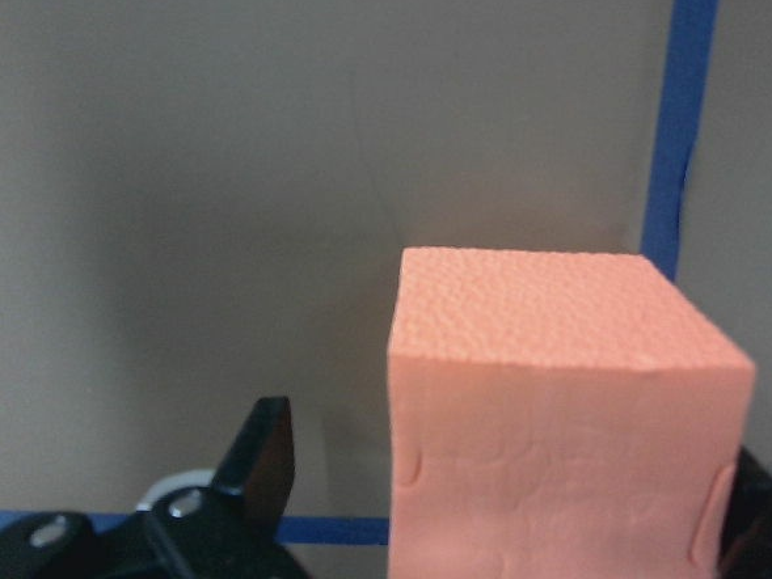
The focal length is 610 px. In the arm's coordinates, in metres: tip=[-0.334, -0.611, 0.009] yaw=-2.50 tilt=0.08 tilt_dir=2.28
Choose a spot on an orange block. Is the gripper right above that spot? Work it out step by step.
Orange block: at (569, 402)
Spot straight below the gripper: (474, 411)
Error right in the image ≈ 0.013 m
Error up in the image ≈ 0.032 m
Image right, in the arm's axes = (cos(yaw), sin(yaw)) = (cos(-2.50), sin(-2.50)) = (-0.801, -0.598)
Image up, in the arm's axes = (-sin(yaw), cos(yaw)) = (0.598, -0.801)
Move = error right × image right + error up × image up = 0.013 × (-0.801, -0.598) + 0.032 × (0.598, -0.801) = (0.009, -0.033) m
Target = tip + move = (-0.334, -0.611) + (0.009, -0.033) = (-0.325, -0.644) m
Length of the move = √(0.009² + (-0.033)²) = 0.034 m
Lined up (within 0.02 m)? 0.034 ≥ 0.02, so no
